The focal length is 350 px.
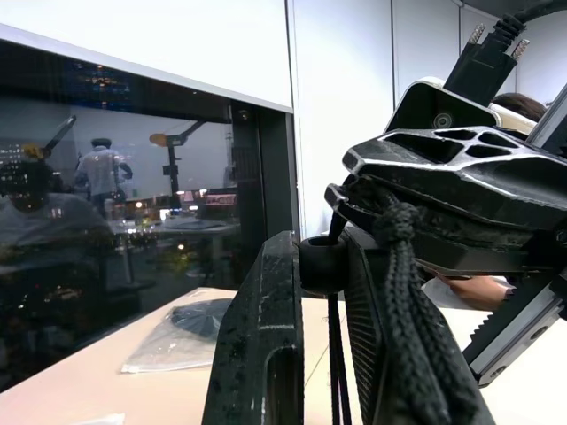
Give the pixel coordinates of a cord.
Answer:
(333, 355)

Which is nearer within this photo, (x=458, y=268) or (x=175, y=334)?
(x=458, y=268)

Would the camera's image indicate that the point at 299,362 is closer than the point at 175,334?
Yes

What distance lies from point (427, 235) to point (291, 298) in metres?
0.037

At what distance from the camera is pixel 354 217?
0.087 meters

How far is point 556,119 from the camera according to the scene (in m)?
0.097

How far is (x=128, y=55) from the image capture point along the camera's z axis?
104.1cm

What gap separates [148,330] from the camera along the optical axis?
0.648 metres

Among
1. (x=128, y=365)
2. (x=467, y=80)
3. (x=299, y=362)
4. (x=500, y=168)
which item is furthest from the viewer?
(x=128, y=365)

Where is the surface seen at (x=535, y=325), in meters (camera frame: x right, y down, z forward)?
(0.071, 0.032, 0.095)

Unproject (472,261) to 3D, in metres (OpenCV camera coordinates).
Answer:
(0.047, 0.012, 0.084)

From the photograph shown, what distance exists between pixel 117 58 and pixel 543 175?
117.2 centimetres

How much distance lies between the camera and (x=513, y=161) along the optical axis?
3.16 inches

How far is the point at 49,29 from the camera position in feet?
2.864

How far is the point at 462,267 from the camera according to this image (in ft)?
0.279

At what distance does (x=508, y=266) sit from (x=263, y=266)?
62 millimetres

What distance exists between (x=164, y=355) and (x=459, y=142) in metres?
0.583

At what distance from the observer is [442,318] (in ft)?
0.204
